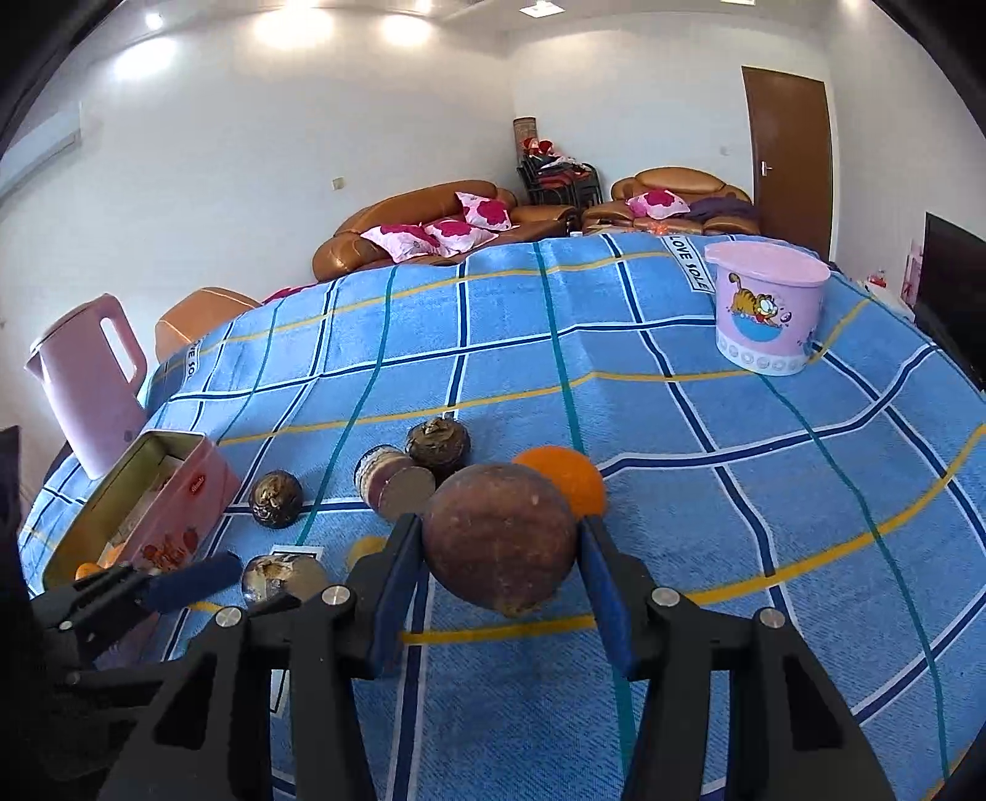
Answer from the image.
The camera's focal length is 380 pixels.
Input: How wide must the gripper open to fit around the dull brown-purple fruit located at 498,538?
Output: 4.6cm
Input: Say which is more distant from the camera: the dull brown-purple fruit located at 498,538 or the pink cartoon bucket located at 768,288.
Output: The pink cartoon bucket
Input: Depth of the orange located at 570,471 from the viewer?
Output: 15.5cm
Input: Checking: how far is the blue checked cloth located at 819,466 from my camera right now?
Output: 15.6cm
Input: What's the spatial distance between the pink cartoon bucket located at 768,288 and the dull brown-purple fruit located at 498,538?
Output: 23.5cm
